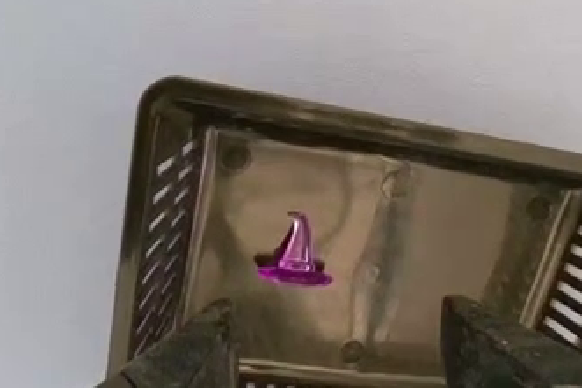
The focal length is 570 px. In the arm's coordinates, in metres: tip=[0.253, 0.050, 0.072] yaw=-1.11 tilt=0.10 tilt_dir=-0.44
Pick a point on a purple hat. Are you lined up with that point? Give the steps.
Purple hat: at (296, 251)
Spot straight below the gripper: (300, 231)
Gap right in the picture ≈ -0.001 m
Gap up in the picture ≈ -0.006 m
Picture right, in the arm's axes = (cos(yaw), sin(yaw)) = (cos(-1.11), sin(-1.11)) = (0.445, -0.896)
Picture up, in the arm's axes = (-sin(yaw), cos(yaw)) = (0.896, 0.445)
Move = gap right × picture right + gap up × picture up = -0.001 × (0.445, -0.896) + (-0.006) × (0.896, 0.445) = (-0.006, -0.002) m
Goal = tip + move = (0.253, 0.050) + (-0.006, -0.002) = (0.247, 0.048) m
Length of the move = √((-0.006)² + (-0.002)²) = 0.006 m
Lined up (within 0.02 m)? 0.006 < 0.02, so yes
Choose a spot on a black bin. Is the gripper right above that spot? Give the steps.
Black bin: at (428, 292)
Spot straight below the gripper: (300, 231)
Gap right in the picture ≈ 0.044 m
Gap up in the picture ≈ -0.023 m
Picture right, in the arm's axes = (cos(yaw), sin(yaw)) = (cos(-1.11), sin(-1.11)) = (0.445, -0.896)
Picture up, in the arm's axes = (-sin(yaw), cos(yaw)) = (0.896, 0.445)
Move = gap right × picture right + gap up × picture up = 0.044 × (0.445, -0.896) + (-0.023) × (0.896, 0.445) = (-0.001, -0.050) m
Goal = tip + move = (0.253, 0.050) + (-0.001, -0.050) = (0.252, 0.000) m
Length of the move = √((-0.001)² + (-0.050)²) = 0.050 m
Lined up (within 0.02 m)? 0.050 ≥ 0.02, so no
